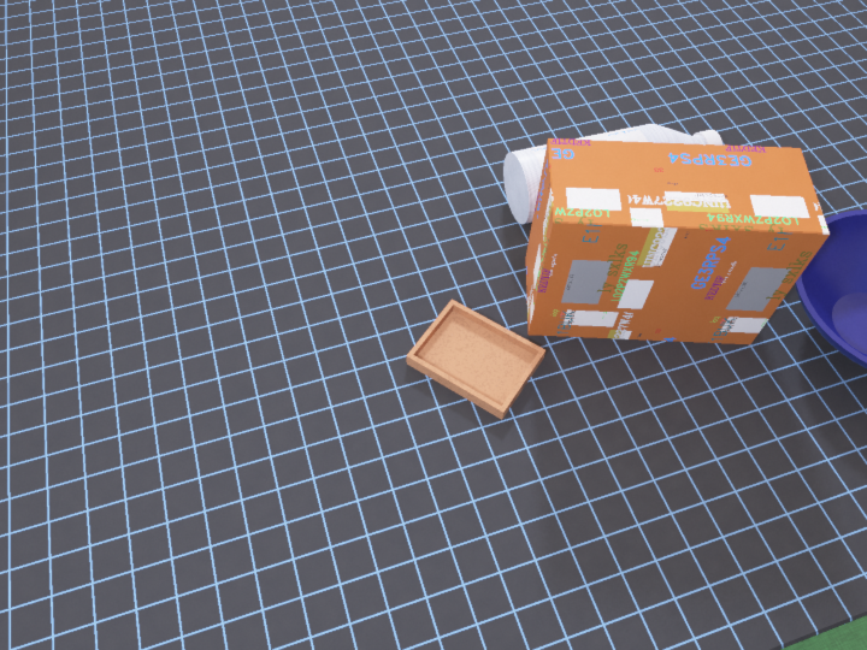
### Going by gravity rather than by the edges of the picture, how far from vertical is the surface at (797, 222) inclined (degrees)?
90

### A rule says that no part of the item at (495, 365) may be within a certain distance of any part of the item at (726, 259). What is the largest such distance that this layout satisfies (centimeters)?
1.1

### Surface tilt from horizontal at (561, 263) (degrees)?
90

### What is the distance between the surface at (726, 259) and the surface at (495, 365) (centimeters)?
17.7

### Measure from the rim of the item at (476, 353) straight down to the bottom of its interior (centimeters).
0.8

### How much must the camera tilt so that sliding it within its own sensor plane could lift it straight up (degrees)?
57

